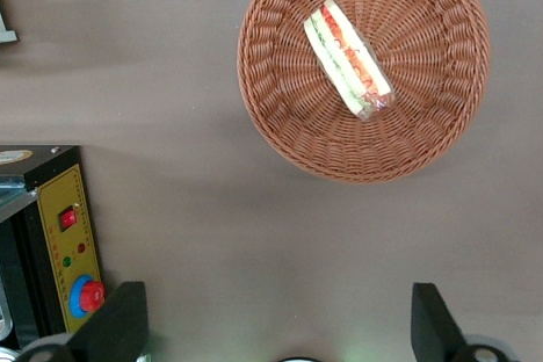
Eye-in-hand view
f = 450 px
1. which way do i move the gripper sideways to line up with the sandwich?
Right
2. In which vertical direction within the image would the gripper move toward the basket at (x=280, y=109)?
Up
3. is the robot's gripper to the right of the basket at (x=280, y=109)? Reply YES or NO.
YES
